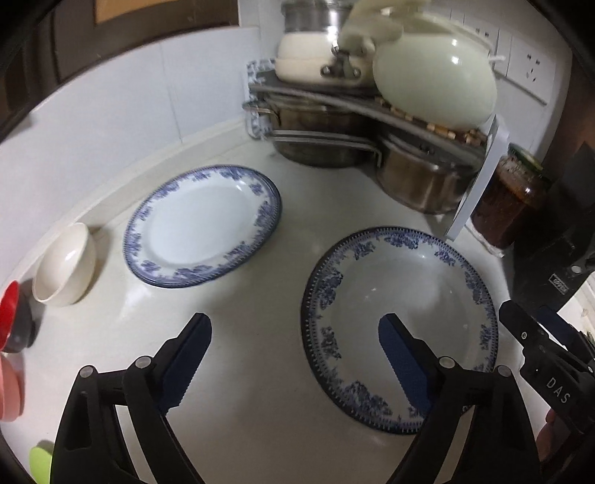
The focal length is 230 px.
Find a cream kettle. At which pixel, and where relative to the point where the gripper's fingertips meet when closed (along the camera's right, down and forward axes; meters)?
(435, 82), offset (0.132, -0.194, 0.007)

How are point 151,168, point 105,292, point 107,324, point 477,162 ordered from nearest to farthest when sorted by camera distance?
point 477,162 → point 107,324 → point 105,292 → point 151,168

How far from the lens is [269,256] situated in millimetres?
241

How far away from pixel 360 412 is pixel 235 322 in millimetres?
132

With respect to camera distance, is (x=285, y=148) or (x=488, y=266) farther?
(x=285, y=148)

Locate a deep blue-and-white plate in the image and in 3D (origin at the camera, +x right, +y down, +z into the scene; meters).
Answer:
[402,294], at (0.107, 0.042, 0.209)

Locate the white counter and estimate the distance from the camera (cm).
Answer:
[260,391], 15.8 cm

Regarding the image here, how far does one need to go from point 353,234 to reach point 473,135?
196 mm

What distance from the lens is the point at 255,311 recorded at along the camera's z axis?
20.2 centimetres

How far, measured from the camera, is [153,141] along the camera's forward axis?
284 mm

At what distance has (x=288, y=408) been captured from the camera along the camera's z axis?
0.150 m

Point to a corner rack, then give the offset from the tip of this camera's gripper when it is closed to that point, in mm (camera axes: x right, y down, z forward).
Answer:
(335, 101), offset (50, -222, 104)

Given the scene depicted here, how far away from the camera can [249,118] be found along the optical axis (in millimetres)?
363

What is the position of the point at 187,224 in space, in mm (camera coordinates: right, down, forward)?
(-139, -37, 272)

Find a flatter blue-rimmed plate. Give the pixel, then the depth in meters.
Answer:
(201, 227), 0.268 meters

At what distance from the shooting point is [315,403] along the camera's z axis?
5.98 inches

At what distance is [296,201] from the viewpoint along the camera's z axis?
0.968 feet

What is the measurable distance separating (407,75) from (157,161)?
1.209 feet

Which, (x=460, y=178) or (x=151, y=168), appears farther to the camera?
(x=151, y=168)

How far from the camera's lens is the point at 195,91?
0.279 m

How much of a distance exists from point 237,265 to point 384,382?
17.3cm

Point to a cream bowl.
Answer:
[65,266]

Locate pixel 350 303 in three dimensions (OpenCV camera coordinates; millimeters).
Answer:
(51, 46, 202)
